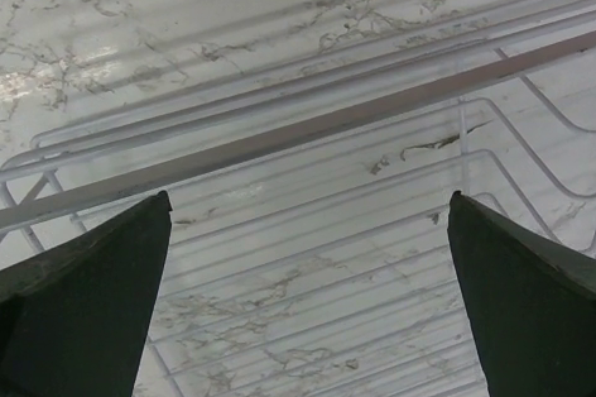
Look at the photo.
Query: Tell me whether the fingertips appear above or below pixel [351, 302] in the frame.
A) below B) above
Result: B)
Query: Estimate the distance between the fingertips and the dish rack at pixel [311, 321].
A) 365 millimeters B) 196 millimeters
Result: B)
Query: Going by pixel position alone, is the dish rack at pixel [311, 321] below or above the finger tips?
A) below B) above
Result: A)
